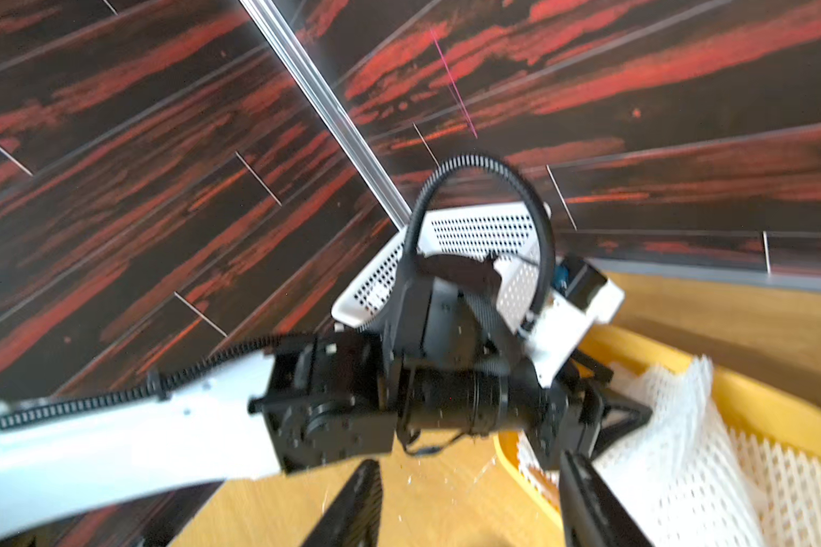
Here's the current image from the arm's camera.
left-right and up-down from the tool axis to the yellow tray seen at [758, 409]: Right by 21 centimetres, then down by 11 centimetres
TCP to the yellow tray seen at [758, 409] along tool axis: 13 centimetres
